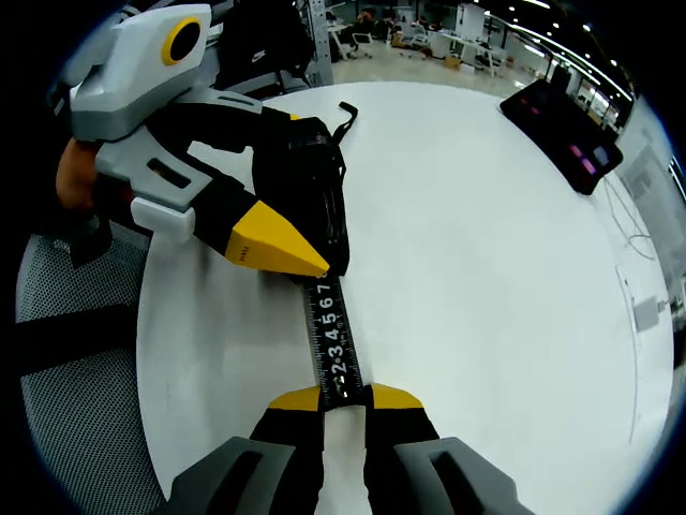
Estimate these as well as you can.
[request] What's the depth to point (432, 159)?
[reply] roughly 0.196 metres
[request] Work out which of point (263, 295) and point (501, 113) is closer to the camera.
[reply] point (263, 295)
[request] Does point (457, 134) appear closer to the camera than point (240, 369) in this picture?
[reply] no
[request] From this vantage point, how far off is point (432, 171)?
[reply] roughly 0.190 metres
